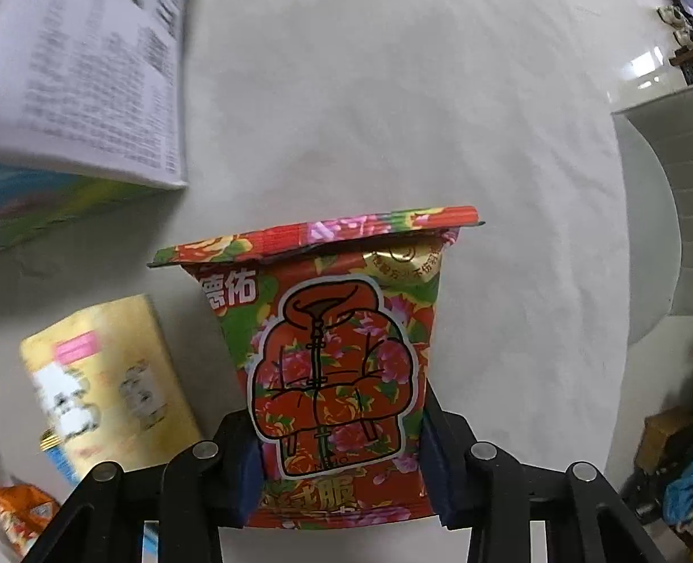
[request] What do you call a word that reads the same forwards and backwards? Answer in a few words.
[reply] A palindrome
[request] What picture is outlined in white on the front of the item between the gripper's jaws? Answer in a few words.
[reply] A cartoon padded jacket
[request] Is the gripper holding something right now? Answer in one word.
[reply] Yes
[request] Depth to the red floral packet near column 335, row 362, please. (in inches) Just the number.
[reply] 3.4
[request] depth of the spot at pixel column 471, row 473
(in inches) Just the number.
[reply] 2.7
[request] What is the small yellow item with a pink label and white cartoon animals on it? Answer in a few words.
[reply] A small yellow packet
